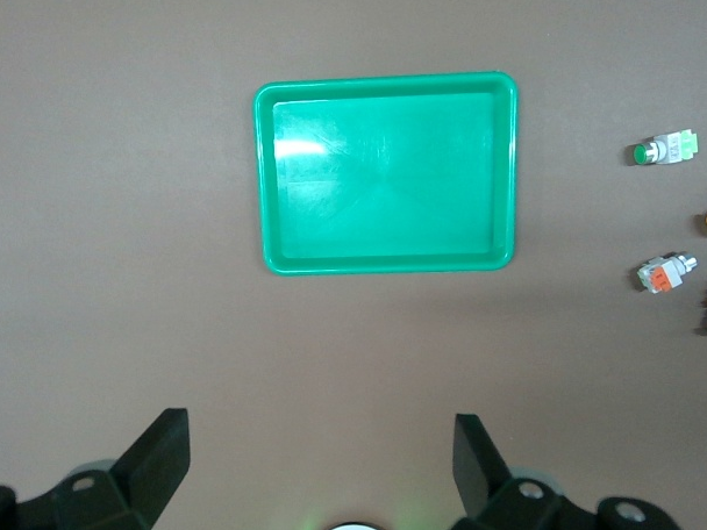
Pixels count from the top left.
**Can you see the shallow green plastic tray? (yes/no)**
Yes.

